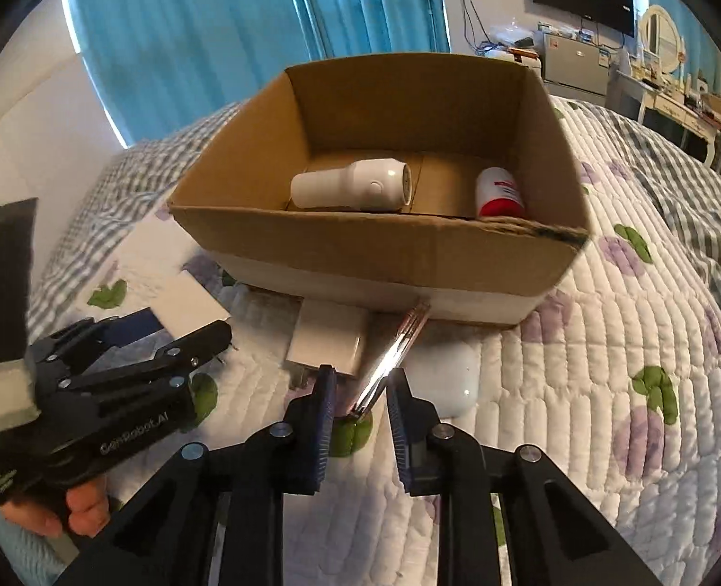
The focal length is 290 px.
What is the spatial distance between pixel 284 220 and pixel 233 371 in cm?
12.8

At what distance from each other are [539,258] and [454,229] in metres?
0.037

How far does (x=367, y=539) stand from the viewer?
4.61 inches

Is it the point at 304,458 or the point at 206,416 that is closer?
the point at 304,458

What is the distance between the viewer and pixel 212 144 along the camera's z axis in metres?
0.159

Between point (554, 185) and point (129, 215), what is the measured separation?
39.8 centimetres

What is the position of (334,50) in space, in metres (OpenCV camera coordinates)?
(-0.178, -1.689, 1.504)

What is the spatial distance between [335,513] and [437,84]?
1.032 ft

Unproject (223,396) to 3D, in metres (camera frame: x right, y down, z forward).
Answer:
(-0.095, 0.072, 0.177)

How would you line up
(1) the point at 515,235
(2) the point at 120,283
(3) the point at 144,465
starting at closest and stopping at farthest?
(1) the point at 515,235, (3) the point at 144,465, (2) the point at 120,283

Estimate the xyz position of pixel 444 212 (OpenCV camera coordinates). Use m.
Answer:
(0.067, -0.065, 0.221)

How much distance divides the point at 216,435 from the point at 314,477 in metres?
0.137

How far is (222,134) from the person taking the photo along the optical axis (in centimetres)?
16.5

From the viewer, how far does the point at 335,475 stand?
145 millimetres

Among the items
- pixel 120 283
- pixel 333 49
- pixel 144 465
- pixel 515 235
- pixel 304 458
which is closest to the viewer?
pixel 304 458

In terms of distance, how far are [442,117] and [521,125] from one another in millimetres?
71

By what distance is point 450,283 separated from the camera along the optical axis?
0.425 ft

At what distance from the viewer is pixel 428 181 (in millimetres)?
240

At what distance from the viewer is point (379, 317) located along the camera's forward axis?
0.598ft

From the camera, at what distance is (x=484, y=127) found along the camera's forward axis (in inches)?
8.46

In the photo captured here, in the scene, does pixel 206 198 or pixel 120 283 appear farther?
pixel 120 283

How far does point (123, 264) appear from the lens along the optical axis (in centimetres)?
20.5

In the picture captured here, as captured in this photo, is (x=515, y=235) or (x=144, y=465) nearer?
(x=515, y=235)
